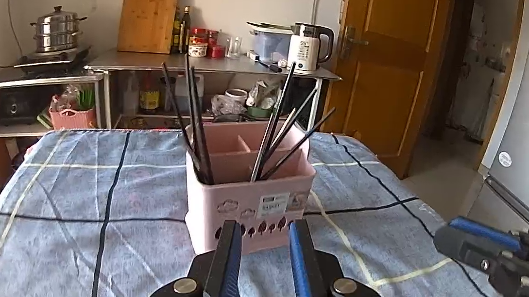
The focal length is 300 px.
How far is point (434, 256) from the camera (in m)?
0.39
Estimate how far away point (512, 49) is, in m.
1.98
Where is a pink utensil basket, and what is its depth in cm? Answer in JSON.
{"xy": [264, 209], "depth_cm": 35.3}
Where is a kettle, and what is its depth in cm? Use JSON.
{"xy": [305, 42], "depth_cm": 131.7}
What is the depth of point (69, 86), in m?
1.14
